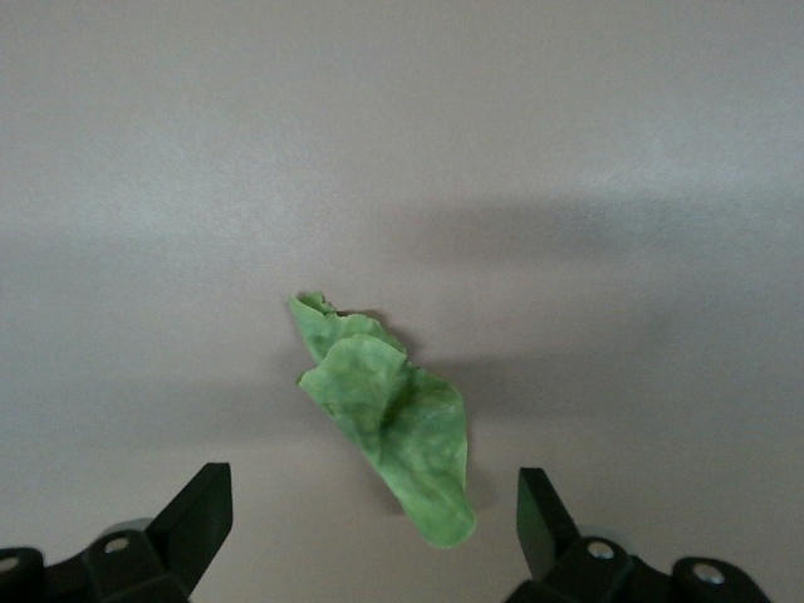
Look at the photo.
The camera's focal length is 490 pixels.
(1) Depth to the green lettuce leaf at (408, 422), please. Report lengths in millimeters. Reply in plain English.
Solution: Measured from the camera, the green lettuce leaf at (408, 422) is 243 millimeters away.
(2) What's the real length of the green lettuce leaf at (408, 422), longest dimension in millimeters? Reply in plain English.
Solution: Along its longest axis, the green lettuce leaf at (408, 422) measures 132 millimeters.
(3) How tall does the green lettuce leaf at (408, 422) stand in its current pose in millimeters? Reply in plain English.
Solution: The green lettuce leaf at (408, 422) stands 36 millimeters high.
